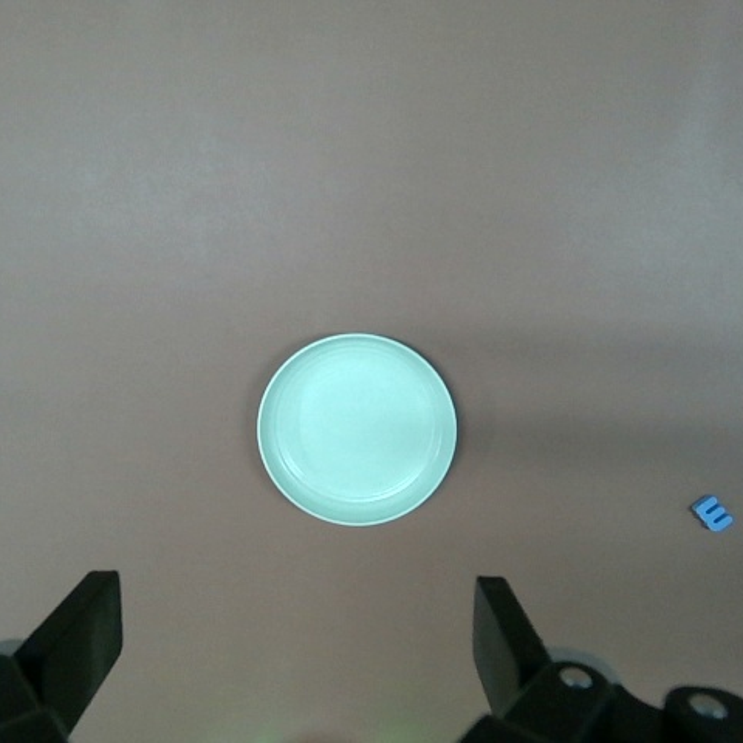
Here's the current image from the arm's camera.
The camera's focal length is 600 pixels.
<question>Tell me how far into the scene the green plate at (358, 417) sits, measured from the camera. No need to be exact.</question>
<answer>approximately 0.62 meters</answer>
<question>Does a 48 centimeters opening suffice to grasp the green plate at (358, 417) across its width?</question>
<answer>yes</answer>
